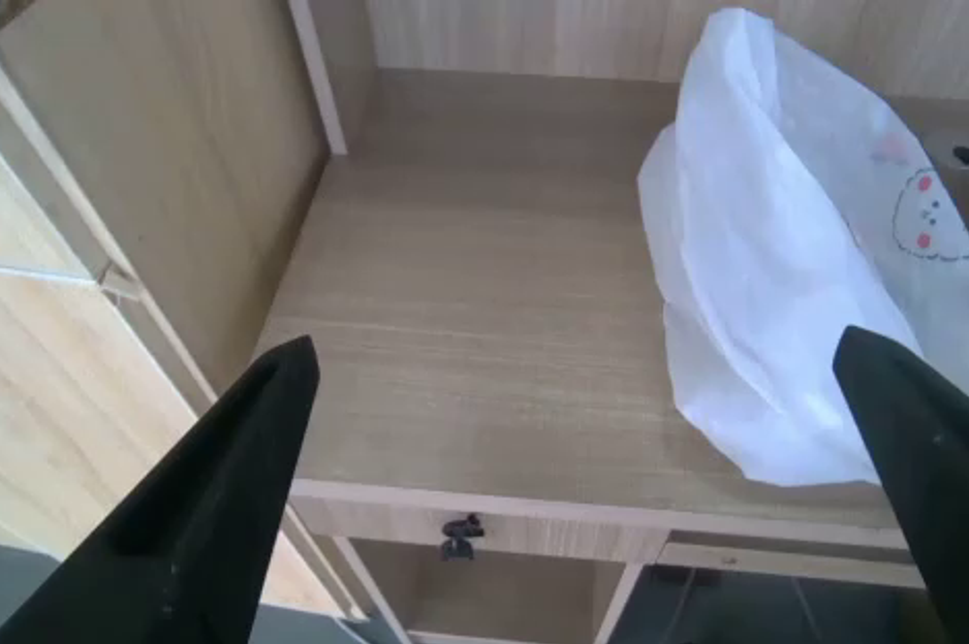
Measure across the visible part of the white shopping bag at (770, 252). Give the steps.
Real size ≈ 22.3 cm
Edge pixels: (657, 276), (957, 213)
Apparent size = √((957 − 657)² + (276 − 213)²) = 307 px
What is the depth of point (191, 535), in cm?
8.5
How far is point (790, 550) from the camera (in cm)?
50.9
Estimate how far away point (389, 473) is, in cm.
43.9
